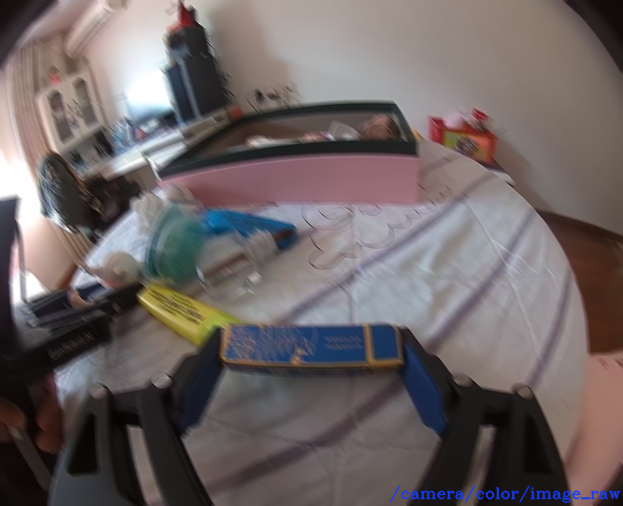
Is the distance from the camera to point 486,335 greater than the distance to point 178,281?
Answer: No
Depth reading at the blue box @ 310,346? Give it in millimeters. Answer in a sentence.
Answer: It's 96 millimeters away.
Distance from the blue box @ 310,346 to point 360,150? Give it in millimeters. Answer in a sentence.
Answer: It's about 155 millimeters.
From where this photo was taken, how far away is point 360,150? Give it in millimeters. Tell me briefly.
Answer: Looks like 184 millimeters.
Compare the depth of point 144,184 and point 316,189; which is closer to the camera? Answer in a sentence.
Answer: Point 316,189 is in front.
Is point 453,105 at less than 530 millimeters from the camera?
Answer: No
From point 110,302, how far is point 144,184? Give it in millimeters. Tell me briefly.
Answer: About 2408 millimeters.
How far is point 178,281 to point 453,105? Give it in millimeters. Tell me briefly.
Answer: Estimated: 1457 millimeters.
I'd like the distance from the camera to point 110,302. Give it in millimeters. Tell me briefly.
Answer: 131 millimeters from the camera.
